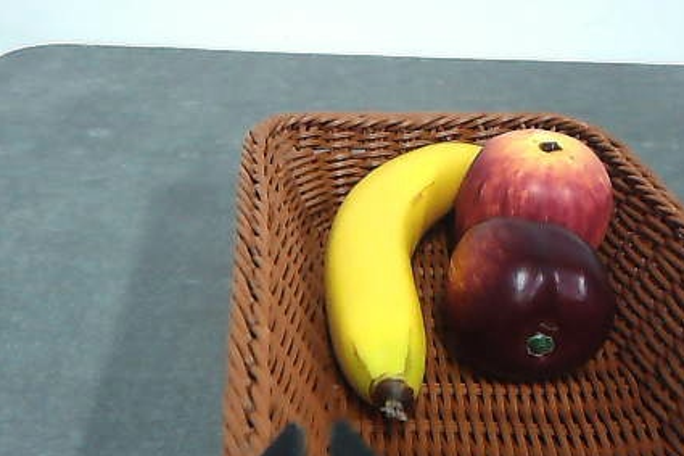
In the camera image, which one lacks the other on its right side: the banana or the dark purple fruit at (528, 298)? the dark purple fruit
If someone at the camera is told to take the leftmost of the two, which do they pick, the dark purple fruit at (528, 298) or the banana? the banana
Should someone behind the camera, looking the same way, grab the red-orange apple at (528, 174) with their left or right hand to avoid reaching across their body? right
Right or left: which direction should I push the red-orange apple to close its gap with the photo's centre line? left
